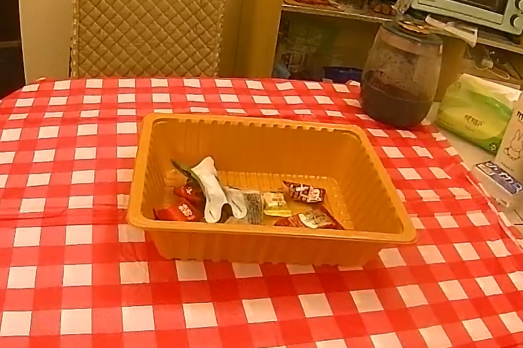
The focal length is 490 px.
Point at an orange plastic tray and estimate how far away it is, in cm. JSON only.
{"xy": [255, 152], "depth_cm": 58.9}
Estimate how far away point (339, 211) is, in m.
0.562
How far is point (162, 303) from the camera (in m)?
0.437
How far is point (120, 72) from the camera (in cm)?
132.4
